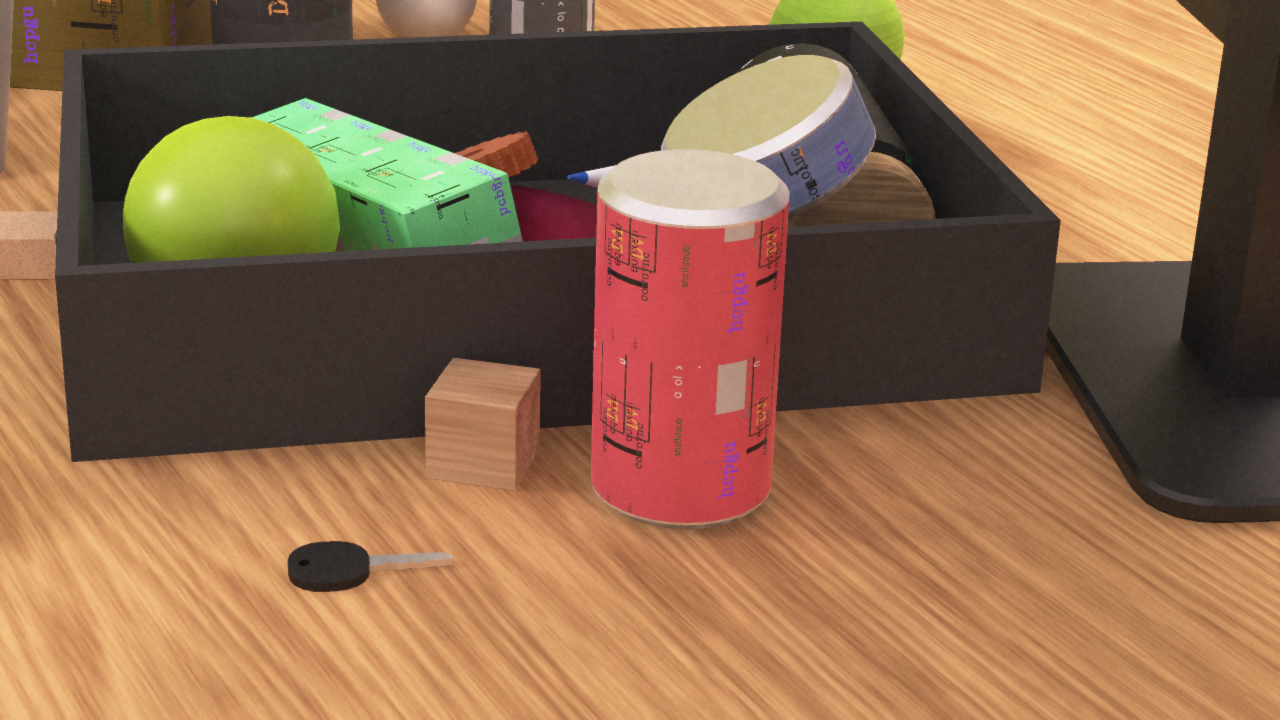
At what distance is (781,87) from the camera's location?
930 millimetres

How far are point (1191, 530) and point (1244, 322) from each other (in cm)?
10.5

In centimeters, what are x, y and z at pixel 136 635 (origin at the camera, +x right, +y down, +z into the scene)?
(-16.3, 8.9, 73.2)

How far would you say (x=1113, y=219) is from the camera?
3.562ft

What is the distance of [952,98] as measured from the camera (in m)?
1.240

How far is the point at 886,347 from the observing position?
889 millimetres

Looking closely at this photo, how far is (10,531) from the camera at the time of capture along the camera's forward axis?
790mm

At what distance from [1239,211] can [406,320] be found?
0.322 m

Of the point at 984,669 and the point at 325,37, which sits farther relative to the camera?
the point at 325,37

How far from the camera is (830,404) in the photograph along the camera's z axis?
2.936ft

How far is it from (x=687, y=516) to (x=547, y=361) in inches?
3.84

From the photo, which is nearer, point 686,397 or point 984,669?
point 984,669

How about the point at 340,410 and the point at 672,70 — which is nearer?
the point at 340,410

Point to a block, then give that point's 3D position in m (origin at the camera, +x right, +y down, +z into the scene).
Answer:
(482,423), at (-0.057, 0.023, 0.817)

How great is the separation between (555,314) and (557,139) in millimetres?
258

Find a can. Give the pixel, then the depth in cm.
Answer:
(785, 124), 90.0 cm

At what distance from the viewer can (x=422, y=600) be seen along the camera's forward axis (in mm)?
757

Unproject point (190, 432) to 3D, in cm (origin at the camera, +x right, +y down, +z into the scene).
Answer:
(-16.7, 2.7, 84.1)

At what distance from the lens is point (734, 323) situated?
77.0cm
